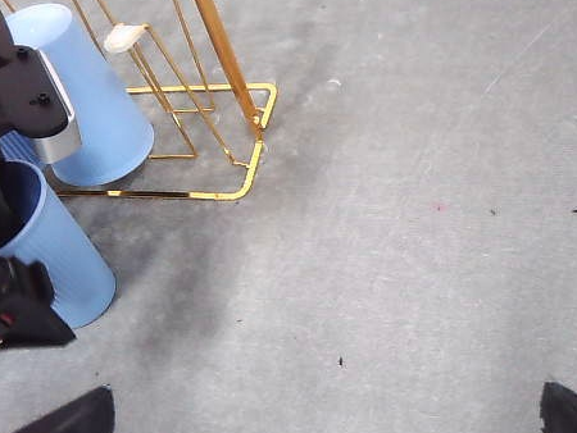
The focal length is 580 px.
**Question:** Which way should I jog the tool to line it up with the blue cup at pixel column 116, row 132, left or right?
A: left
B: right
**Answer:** A

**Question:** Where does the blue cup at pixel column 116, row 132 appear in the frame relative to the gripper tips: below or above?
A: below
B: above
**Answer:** B

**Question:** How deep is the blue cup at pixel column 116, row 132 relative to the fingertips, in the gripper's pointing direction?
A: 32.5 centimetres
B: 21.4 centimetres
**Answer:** A

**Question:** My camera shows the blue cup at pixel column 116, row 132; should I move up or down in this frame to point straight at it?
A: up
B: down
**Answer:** A

